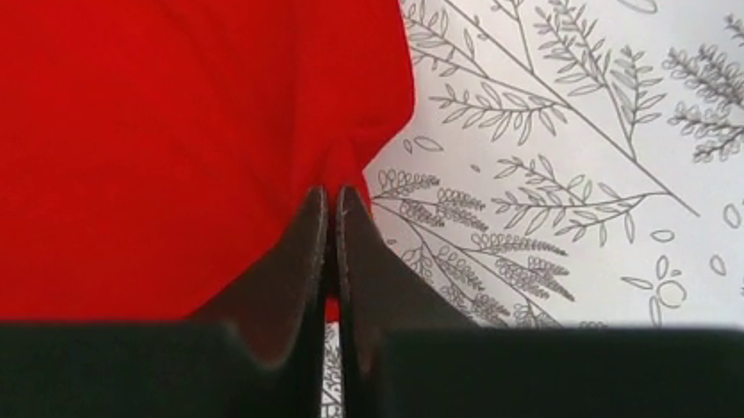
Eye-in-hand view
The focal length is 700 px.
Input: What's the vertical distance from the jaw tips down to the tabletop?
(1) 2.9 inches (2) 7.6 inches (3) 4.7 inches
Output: 1
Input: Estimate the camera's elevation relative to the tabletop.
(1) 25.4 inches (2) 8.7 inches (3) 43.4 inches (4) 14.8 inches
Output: 2
